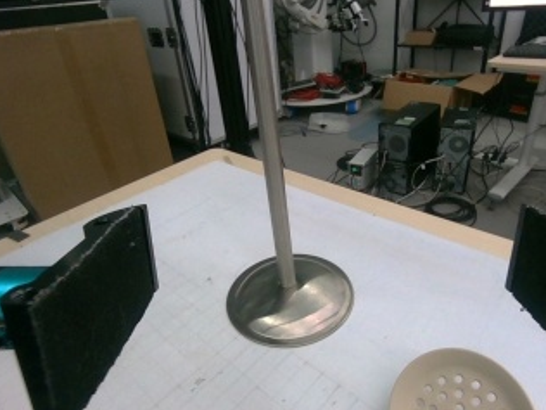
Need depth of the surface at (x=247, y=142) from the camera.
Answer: Roughly 1.663m
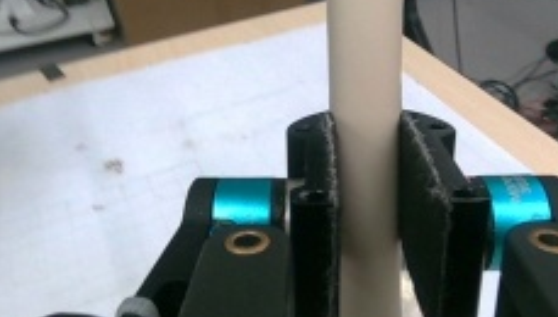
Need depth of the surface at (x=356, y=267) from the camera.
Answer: Roughly 0.108m
